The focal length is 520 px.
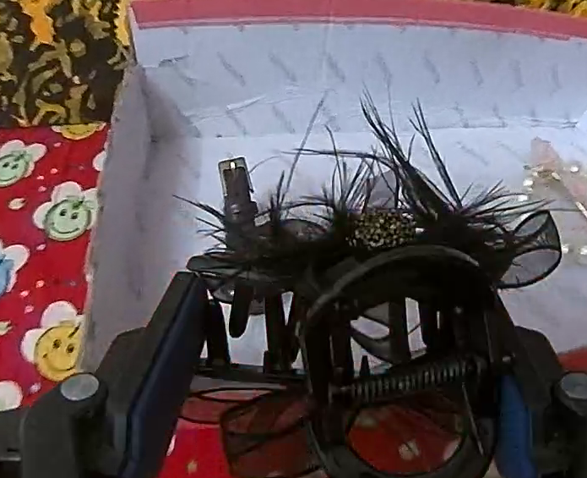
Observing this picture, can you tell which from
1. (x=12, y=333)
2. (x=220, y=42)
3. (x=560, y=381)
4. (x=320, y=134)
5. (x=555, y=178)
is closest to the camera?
(x=560, y=381)

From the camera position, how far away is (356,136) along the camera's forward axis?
11.19 inches

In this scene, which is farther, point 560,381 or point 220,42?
point 220,42

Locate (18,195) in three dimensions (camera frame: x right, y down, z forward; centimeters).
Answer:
(-14.8, -1.9, 25.0)

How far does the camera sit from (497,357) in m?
0.089

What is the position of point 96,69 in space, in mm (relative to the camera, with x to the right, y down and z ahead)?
(-111, -90, 262)

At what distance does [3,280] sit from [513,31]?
281 mm

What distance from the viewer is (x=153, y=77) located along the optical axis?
24.3 centimetres

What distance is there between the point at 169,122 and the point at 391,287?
0.659ft

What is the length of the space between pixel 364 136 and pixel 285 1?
0.097 metres

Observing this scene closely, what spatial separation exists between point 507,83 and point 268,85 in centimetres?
13.6

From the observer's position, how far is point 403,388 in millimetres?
98

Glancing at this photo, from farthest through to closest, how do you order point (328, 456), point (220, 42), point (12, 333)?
point (220, 42) > point (12, 333) > point (328, 456)

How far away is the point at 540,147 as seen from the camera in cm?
25.9

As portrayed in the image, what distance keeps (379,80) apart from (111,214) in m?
0.154

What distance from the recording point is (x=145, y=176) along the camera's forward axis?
0.260 m

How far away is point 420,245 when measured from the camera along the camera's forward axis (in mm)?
107

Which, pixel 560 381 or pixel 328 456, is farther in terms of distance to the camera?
pixel 328 456

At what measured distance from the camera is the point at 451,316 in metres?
0.107

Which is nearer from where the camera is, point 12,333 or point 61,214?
point 12,333

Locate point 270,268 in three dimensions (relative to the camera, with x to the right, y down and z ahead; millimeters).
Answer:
(-5, 7, 115)

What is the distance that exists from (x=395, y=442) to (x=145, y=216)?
0.153 metres

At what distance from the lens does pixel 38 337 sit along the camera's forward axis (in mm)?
204
